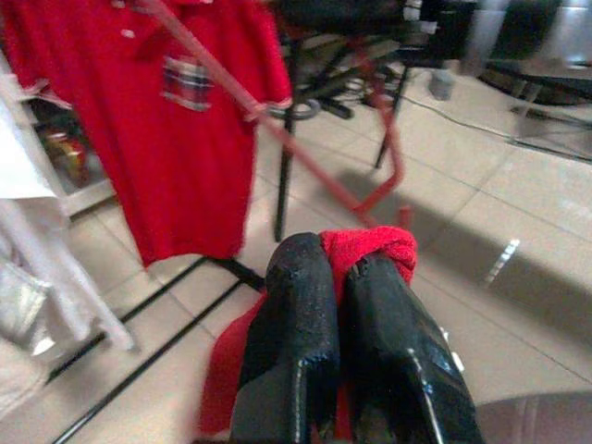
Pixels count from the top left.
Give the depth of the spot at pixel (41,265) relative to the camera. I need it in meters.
approximately 0.496 meters

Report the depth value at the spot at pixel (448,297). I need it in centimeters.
approximately 105.2 centimeters

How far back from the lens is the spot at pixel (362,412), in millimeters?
approximately 62 millimeters

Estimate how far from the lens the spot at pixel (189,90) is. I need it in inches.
approximately 24.9 inches

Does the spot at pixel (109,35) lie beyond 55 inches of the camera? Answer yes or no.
no

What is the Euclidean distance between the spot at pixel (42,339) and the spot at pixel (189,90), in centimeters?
approximately 44.6 centimeters

